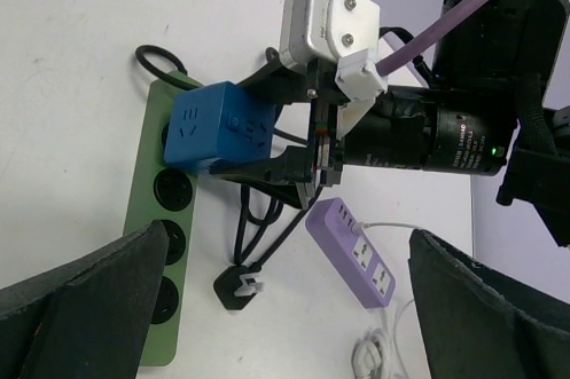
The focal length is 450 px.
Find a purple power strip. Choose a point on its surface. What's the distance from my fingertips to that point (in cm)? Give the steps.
Where the fingertips would meet: at (286, 237), depth ≈ 14.9 cm
Purple power strip: at (350, 252), depth ≈ 54.2 cm
Ahead = object depth - fingertip depth = 54.2 - 14.9 = 39.3 cm
Right of the fingertips ≈ 6.1 cm
Down from the fingertips ≈ 6.5 cm
Distance = sqrt(ahead^2 + right^2 + down^2) = sqrt(39.3^2 + 6.1^2 + 6.5^2) = 40.3 cm
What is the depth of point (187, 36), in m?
0.461
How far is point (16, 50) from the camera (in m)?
0.332
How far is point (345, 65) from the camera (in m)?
0.208
